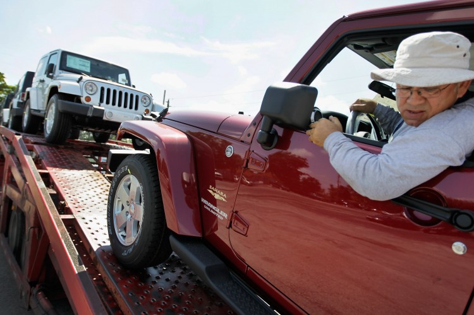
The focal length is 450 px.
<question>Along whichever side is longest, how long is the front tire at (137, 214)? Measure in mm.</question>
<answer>It's about 816mm long.</answer>
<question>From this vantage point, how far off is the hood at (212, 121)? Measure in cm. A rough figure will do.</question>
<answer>Around 317cm.</answer>
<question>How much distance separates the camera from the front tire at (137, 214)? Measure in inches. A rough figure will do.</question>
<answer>Looks like 129in.</answer>
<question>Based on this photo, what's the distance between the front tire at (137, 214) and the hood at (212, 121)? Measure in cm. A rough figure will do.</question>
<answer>It's about 87cm.</answer>
